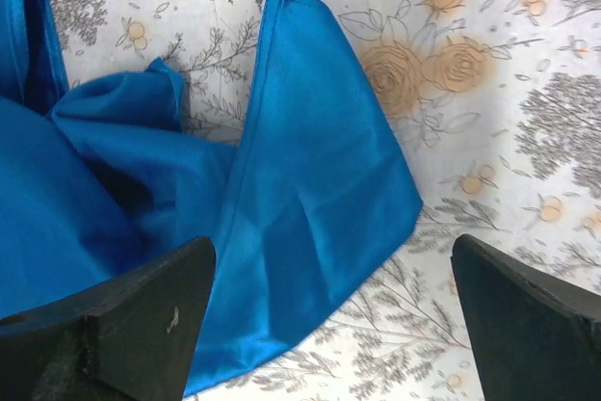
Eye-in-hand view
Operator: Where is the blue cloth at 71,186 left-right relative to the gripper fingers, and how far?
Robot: Around 5 inches left.
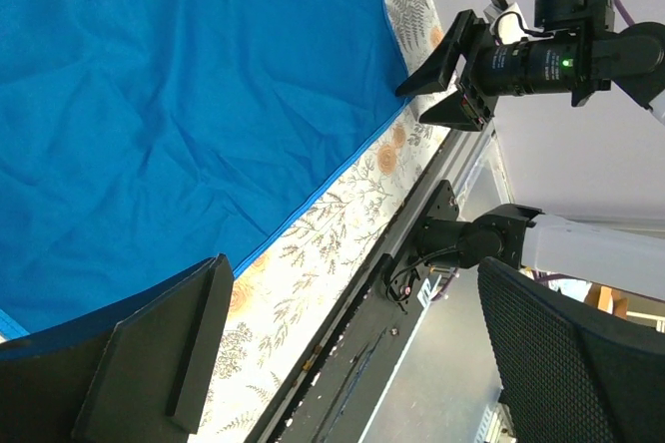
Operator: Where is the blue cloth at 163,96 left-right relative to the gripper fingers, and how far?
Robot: Around 5 inches left.
